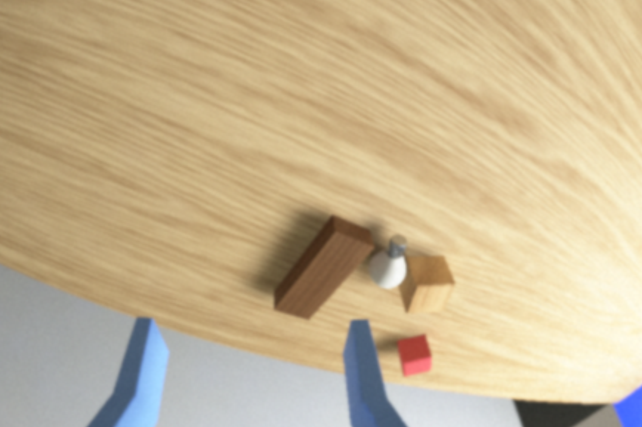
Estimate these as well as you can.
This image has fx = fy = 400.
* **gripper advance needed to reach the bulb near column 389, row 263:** 122 mm
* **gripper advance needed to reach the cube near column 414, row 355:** 114 mm
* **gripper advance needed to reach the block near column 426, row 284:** 112 mm
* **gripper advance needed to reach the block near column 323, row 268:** 124 mm
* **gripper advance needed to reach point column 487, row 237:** 146 mm
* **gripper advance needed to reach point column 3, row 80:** 150 mm
